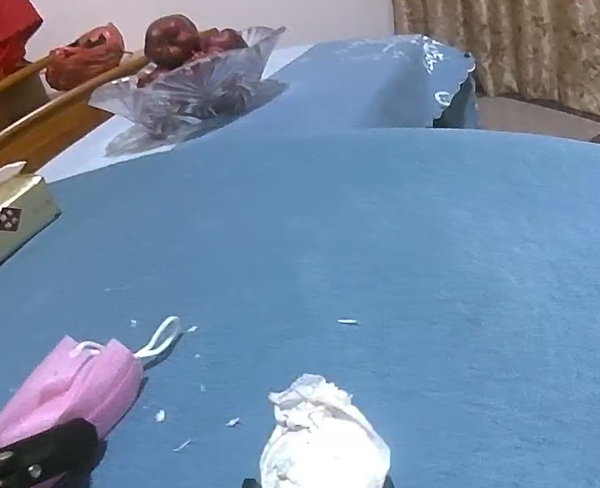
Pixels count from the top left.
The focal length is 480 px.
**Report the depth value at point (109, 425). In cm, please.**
Around 18.5 centimetres.

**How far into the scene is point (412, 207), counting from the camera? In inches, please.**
It's 10.8 inches away.

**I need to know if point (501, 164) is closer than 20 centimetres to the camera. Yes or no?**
No.

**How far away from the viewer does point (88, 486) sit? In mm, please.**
It's about 168 millimetres away.

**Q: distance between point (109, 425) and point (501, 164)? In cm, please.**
About 26.9 centimetres, straight-line.

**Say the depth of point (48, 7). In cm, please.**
About 133.4 centimetres.

